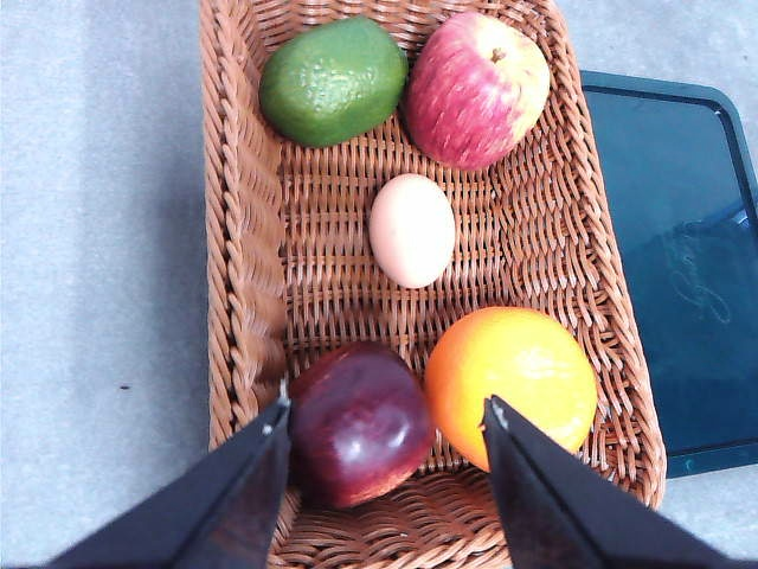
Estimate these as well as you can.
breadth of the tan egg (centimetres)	4.2
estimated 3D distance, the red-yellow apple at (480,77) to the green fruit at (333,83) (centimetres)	7.0
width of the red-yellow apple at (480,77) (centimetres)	6.8
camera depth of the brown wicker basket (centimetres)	27.3
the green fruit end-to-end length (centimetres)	7.5
